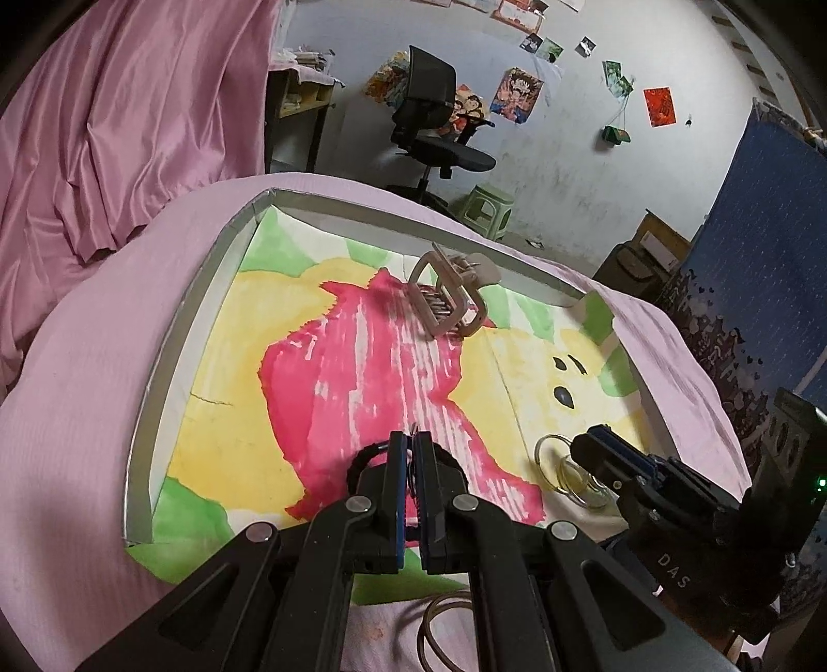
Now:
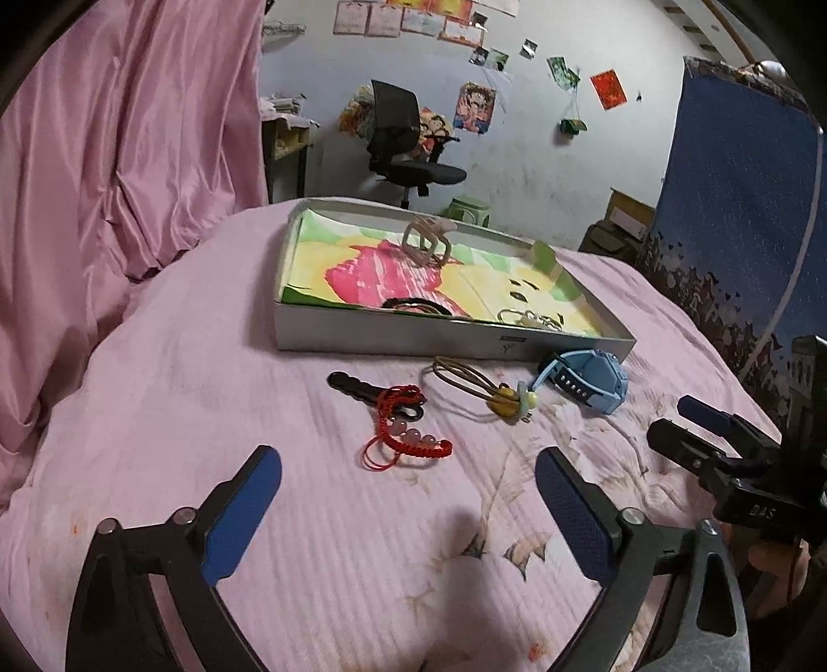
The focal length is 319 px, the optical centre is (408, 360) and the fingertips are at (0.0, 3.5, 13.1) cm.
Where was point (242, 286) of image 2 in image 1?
[126, 379]
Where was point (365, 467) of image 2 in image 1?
out of view
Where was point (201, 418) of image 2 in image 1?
out of view
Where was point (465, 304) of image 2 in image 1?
[492, 433]
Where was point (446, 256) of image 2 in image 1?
[476, 322]
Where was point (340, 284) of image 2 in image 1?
[283, 391]
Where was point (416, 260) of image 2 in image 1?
[427, 324]
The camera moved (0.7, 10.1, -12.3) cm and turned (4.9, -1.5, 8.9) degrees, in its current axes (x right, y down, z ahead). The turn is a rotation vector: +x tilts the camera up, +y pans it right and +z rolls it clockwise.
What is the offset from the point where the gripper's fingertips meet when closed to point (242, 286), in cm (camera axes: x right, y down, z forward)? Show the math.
Match in image 1: (126, 379)
Lens distortion: too large to triangulate
Depth ≈ 23.3 cm
Right of the camera ≈ -13.7 cm
Down from the camera ≈ -6.1 cm
Offset = (right, down, depth) − fingertips = (-13.7, -6.1, 23.3) − (0.0, 3.5, 13.1) = (-13.7, -9.6, 10.2) cm
If I closed now, would that point be between the fingertips? no
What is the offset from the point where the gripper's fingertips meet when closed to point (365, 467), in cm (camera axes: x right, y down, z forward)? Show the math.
Match in image 1: out of view, so can't triangulate
Depth ≈ 13.6 cm
Right of the camera ≈ -1.9 cm
Down from the camera ≈ 4.8 cm
Offset = (right, down, depth) − fingertips = (-1.9, 4.8, 13.6) − (0.0, 3.5, 13.1) = (-1.9, 1.3, 0.5) cm
If I closed now, would that point be between the fingertips? maybe
